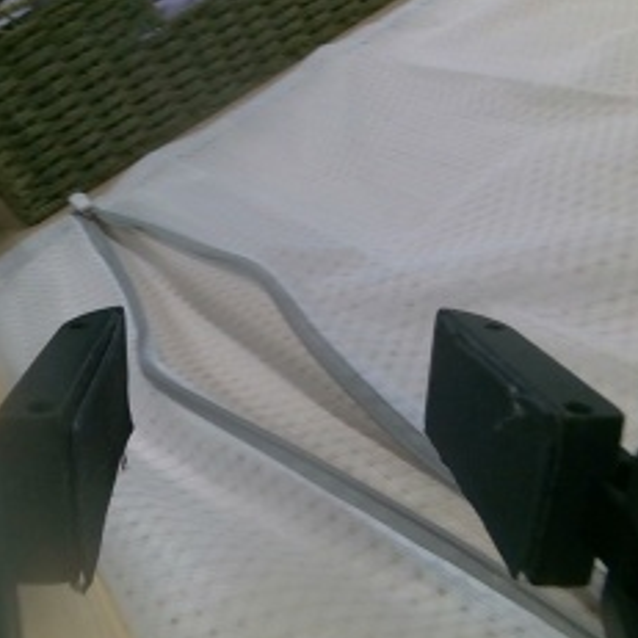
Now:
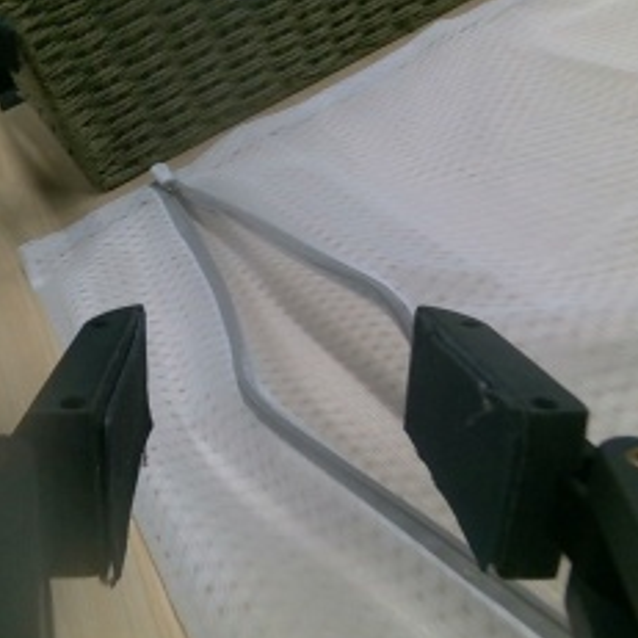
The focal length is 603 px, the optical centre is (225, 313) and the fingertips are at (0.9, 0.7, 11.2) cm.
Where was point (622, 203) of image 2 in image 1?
[466, 180]
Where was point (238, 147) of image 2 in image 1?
[149, 172]
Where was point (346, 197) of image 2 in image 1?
[240, 202]
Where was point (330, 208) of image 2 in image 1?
[227, 213]
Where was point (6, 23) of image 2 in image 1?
out of view
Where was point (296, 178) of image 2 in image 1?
[199, 191]
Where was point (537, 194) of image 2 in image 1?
[399, 181]
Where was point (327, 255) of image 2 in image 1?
[223, 250]
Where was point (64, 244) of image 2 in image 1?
out of view
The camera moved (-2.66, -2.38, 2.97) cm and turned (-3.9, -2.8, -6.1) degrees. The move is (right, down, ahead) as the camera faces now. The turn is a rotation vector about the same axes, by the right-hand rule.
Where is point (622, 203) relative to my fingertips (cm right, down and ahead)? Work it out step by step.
In image 1: (466, 180)
Lens distortion: small
Corrected for the turn = (466, 180) rotated by (3.9, 2.8, 6.1) degrees = (521, 162)
Shift in x = 521 - 622 = -101 px
Pixels from centre = 521 - 225 = 296 px
Depth = (focal length × move right - pixels from centre × move ahead) / shift = (603 × (-2.66) - 296 × 2.97) / (-101) = (-1603.98 - 879.12) / (-101) = -2483.1 / (-101) = 24.6 cm
Right of the camera ≈ 16.4 cm
Down from the camera ≈ -4.6 cm
From the fingertips = (right, down, depth) - fingertips = (16.4, -4.6, 24.6) - (0.9, 0.7, 11.2) = (15.5, -5.3, 13.4) cm
Between the fingers? no
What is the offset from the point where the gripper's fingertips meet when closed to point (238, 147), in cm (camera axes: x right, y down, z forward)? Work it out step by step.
In image 1: (149, 172)
Lens distortion: small
Corrected for the turn = (149, 172) rotated by (3.9, 2.8, 6.1) degrees = (195, 123)
Shift in x = 195 - 238 = -43 px
Pixels from centre = 195 - 225 = -30 px
Depth = (focal length × move right - pixels from centre × move ahead) / shift = (603 × (-2.66) - (-30) × 2.97) / (-43) = (-1603.98 - (-89.1)) / (-43) = -1514.88 / (-43) = 35.2 cm
Right of the camera = (x - centre x) × depth / focal length = (238 - 225) × 35.2 / 603 = 0.8 cm
Down from the camera = (y - centre y) × depth / focal length = (147 - 313) × 35.2 / 603 = -9.7 cm
From the fingertips = (right, down, depth) - fingertips = (0.8, -9.7, 35.2) - (0.9, 0.7, 11.2) = (-0.1, -10.4, 24.0) cm
Between the fingers? no
